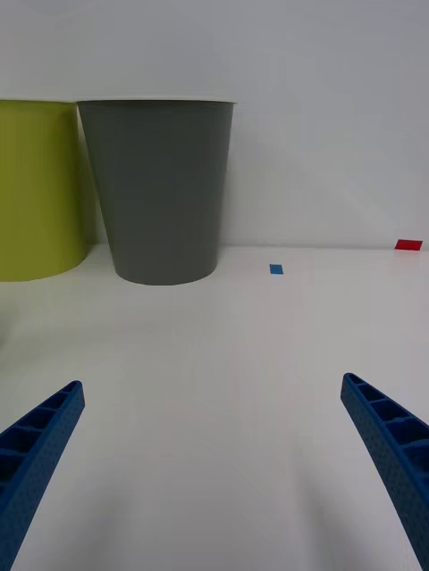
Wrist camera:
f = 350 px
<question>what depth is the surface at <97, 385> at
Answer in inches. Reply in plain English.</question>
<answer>Roughly 12.4 in from the viewpoint.</answer>
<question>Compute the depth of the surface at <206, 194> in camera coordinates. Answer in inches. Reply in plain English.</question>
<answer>Depth: 17.7 in.</answer>
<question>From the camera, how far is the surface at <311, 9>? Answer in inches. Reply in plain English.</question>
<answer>The camera is 18.4 in from the surface at <311, 9>.</answer>
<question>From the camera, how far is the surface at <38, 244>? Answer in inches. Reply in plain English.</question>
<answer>Maybe 20.4 in.</answer>
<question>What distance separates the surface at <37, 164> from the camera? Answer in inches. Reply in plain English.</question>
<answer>I'd estimate 18.5 in.</answer>
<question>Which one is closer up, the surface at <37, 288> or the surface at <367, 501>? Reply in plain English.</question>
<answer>The surface at <367, 501> is the nearer one.</answer>
